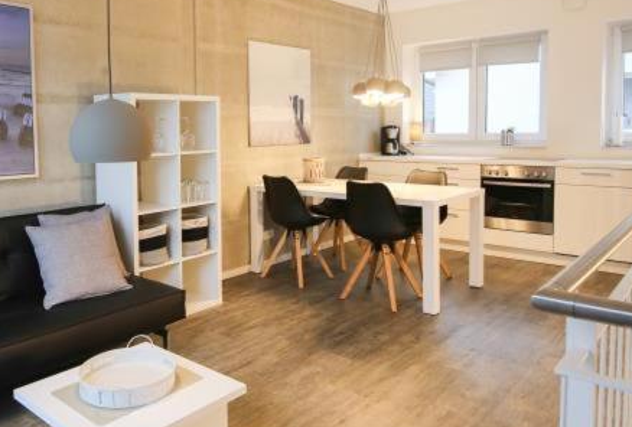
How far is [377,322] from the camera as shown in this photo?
390 cm

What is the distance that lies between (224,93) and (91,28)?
1322 millimetres

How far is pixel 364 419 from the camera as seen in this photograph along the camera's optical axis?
107 inches

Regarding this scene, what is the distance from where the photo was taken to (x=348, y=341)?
3.57 meters

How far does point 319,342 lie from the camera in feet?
11.5

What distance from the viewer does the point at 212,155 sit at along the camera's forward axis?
3993 millimetres

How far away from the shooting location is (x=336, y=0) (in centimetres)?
574

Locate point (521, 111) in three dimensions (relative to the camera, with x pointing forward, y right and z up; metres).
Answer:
(5.94, 1.98, 1.05)

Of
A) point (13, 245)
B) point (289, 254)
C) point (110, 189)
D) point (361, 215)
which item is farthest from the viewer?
point (289, 254)

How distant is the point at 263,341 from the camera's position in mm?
3496

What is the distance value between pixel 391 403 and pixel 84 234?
1.80 m

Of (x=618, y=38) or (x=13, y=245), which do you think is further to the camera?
(x=618, y=38)

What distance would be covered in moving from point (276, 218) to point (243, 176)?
1.81 ft

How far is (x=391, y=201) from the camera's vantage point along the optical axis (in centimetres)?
399

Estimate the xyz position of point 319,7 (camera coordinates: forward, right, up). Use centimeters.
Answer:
(552, 0, 206)

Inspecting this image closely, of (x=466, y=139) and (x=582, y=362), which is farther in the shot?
(x=466, y=139)

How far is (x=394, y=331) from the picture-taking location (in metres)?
3.76

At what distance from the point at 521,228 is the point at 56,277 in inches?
166

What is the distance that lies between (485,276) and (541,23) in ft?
8.08

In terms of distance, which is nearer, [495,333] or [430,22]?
[495,333]

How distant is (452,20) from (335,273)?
299cm

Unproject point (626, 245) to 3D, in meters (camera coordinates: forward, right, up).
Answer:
(5.27, 2.55, -0.23)

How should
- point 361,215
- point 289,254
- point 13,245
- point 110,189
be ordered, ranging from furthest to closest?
point 289,254 → point 361,215 → point 110,189 → point 13,245
